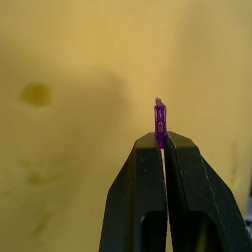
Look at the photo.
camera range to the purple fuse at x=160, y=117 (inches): 3.7
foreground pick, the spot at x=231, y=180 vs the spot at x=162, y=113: spot at x=162, y=113
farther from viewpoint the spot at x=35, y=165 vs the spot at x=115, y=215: spot at x=35, y=165
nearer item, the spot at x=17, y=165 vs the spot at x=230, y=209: spot at x=230, y=209
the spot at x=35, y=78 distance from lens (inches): 4.2
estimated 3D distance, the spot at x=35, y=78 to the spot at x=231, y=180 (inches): 6.4
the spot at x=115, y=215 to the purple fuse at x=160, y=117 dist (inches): 1.7
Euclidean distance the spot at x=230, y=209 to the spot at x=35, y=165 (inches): 3.1
